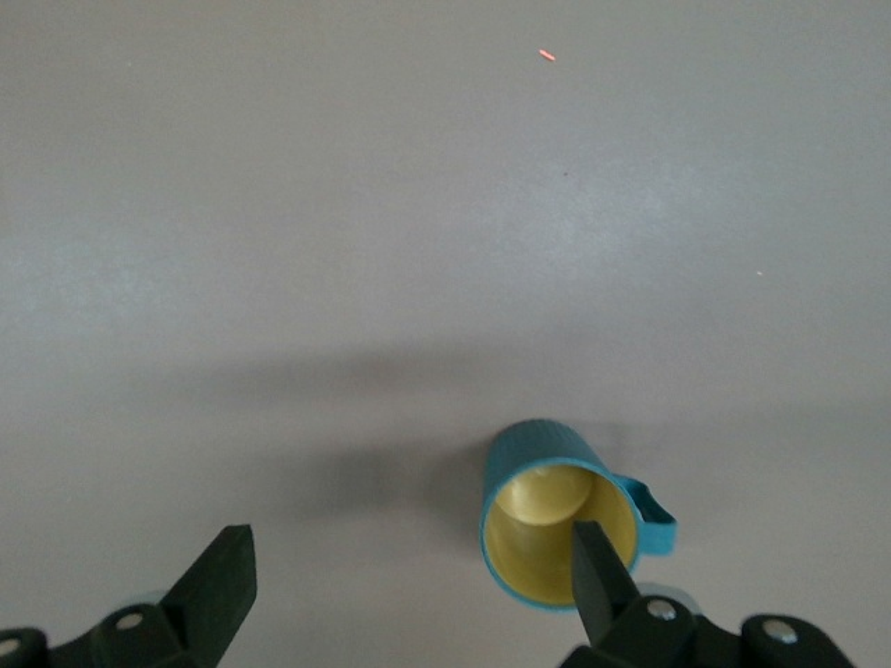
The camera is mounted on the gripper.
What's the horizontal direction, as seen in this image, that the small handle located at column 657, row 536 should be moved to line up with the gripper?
Left.
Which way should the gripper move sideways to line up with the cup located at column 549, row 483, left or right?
Right.
